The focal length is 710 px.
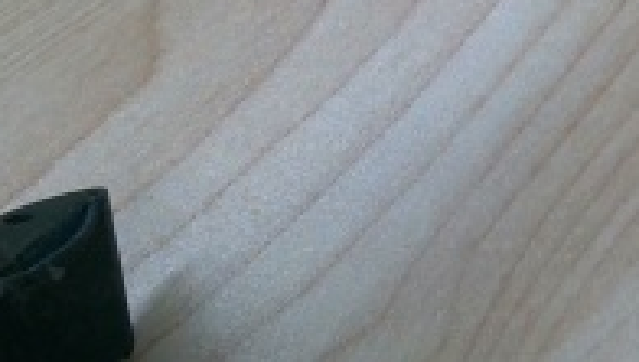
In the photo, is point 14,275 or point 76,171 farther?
point 76,171

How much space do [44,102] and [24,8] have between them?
0.019 m

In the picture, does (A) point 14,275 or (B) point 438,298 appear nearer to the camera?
(A) point 14,275

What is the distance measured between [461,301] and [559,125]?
0.032m

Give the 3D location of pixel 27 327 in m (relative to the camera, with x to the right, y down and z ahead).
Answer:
(-0.027, 0.014, 0.069)

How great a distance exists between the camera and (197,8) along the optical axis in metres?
0.121

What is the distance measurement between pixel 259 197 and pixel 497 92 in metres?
0.039

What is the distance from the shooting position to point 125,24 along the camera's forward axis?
4.76 inches

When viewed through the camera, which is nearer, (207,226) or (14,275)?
(14,275)

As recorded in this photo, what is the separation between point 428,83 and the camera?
110mm

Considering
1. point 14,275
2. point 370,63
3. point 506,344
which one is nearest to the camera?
point 14,275

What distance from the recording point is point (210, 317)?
0.097m

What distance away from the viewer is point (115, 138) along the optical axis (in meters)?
0.111

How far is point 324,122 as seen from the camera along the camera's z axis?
10.9 cm

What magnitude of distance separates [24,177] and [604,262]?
84 mm

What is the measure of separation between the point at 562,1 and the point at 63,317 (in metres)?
0.088

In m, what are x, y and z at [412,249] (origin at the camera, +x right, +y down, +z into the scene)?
(0.013, 0.010, 0.098)

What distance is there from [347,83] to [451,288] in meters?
0.037

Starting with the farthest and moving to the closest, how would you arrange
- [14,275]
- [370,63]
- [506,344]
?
1. [370,63]
2. [506,344]
3. [14,275]

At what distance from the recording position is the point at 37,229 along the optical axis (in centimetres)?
7.6

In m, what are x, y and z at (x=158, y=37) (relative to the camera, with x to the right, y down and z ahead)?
(-0.025, -0.023, 0.119)

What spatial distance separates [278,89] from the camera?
112 mm

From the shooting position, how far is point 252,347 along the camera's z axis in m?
0.094
